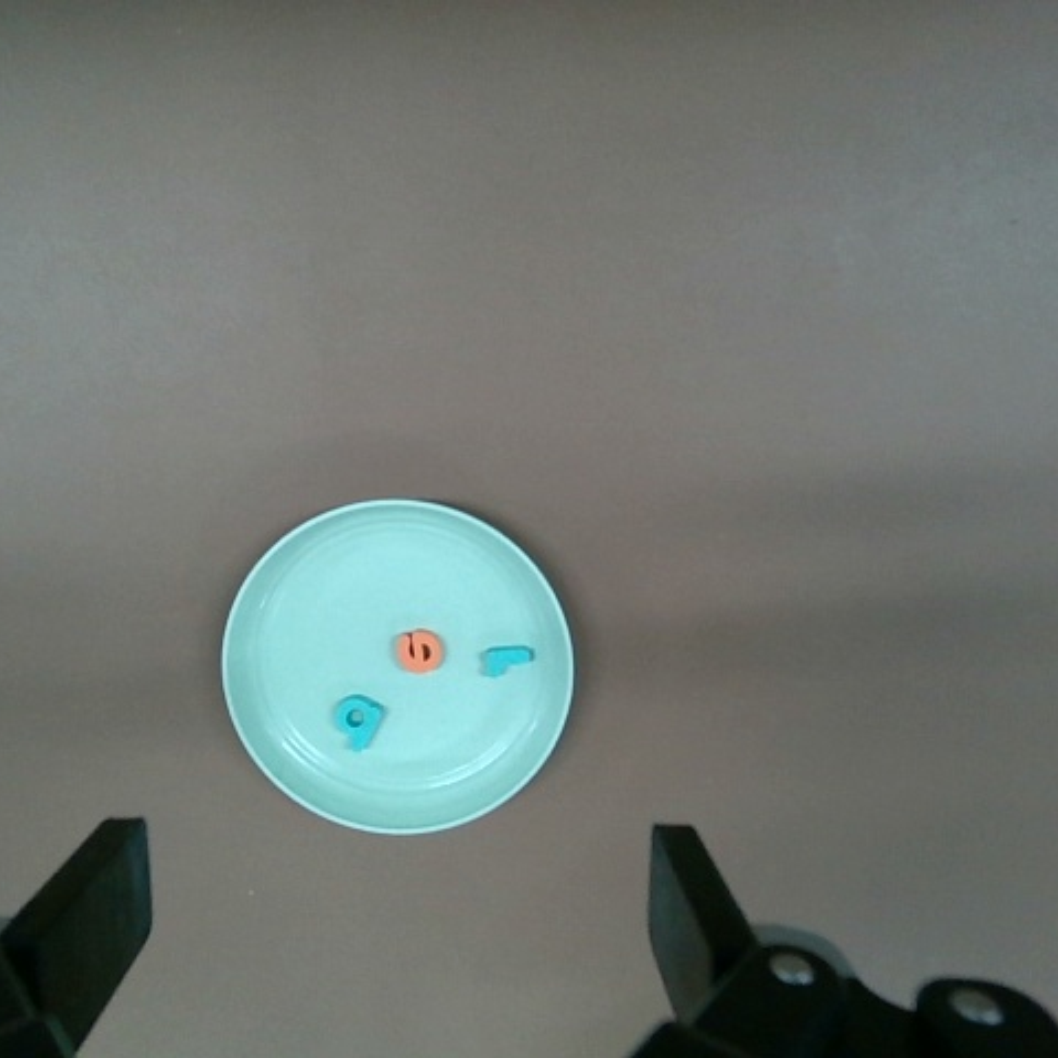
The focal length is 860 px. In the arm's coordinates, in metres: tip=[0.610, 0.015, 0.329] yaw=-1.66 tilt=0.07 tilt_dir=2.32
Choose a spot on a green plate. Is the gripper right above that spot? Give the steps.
Green plate: at (386, 748)
Going straight down, the gripper lands at: (464, 544)
Offset right in the image ≈ -0.049 m
Offset up in the image ≈ -0.125 m
Image right, in the arm's axes = (cos(yaw), sin(yaw)) = (cos(-1.66), sin(-1.66)) = (-0.089, -0.996)
Image up, in the arm's axes = (-sin(yaw), cos(yaw)) = (0.996, -0.089)
Move = offset right × image right + offset up × image up = -0.049 × (-0.089, -0.996) + (-0.125) × (0.996, -0.089) = (-0.120, 0.060) m
Goal = tip + move = (0.610, 0.015) + (-0.120, 0.060) = (0.490, 0.075) m
Distance to move = √((-0.120)² + 0.060²) = 0.134 m
Lined up (within 0.02 m)? 0.134 ≥ 0.02, so no
